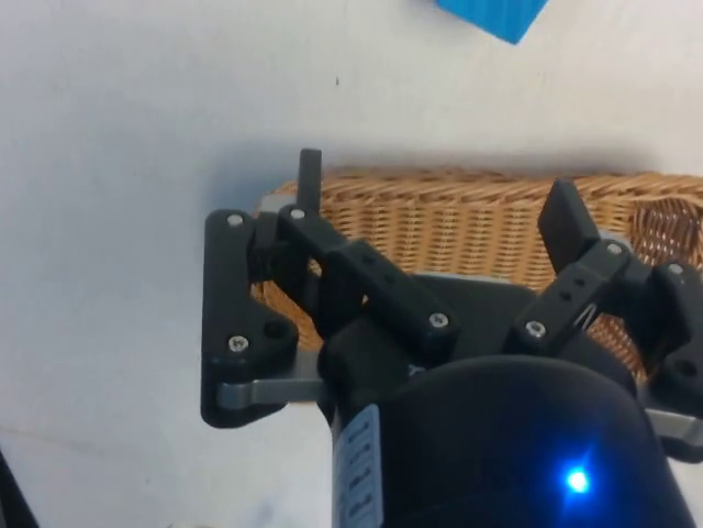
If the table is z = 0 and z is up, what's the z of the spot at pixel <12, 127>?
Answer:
0mm
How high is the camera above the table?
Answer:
374mm
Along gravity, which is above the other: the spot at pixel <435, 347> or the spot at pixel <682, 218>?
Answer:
The spot at pixel <435, 347>
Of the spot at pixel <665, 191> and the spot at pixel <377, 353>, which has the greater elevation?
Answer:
The spot at pixel <377, 353>
